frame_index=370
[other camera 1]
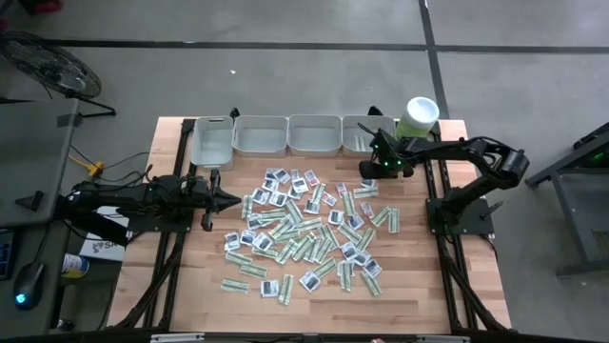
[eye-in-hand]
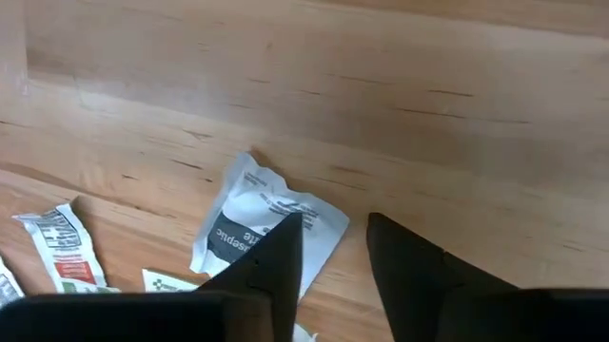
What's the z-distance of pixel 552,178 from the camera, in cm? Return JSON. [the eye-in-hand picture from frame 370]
{"answer_cm": 9}
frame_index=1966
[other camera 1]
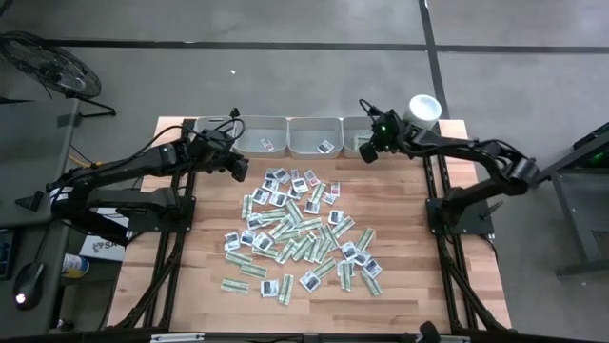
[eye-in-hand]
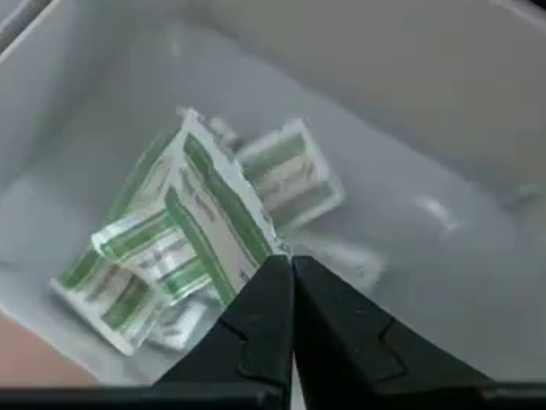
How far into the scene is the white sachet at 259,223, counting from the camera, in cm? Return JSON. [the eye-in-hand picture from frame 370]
{"answer_cm": 11}
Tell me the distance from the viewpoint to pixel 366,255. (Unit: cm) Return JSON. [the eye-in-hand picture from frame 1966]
{"answer_cm": 19}
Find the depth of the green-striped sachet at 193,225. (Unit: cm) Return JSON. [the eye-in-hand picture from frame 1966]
{"answer_cm": 17}
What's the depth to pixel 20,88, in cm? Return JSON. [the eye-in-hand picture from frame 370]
{"answer_cm": 13}
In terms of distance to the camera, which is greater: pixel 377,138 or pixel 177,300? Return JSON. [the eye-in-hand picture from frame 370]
{"answer": "pixel 377,138"}
